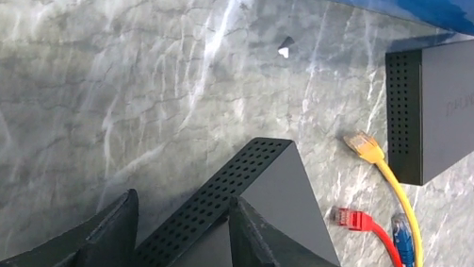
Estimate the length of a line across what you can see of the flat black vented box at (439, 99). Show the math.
Physical size: about 9.9 cm
Edges: (439, 44), (439, 174)
Apparent size = 174 - 44 = 130 px
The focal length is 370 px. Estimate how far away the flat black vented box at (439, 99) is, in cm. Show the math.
Distance from the camera = focal length * physical size / apparent size = 370 * 9.9 / 130 = 28.2 cm
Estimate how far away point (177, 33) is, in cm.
16.0
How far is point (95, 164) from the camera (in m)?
0.143
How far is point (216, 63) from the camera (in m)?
0.174
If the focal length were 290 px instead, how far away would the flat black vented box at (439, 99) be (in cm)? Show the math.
Distance from the camera = focal length * physical size / apparent size = 290 * 9.9 / 130 = 22.1 cm
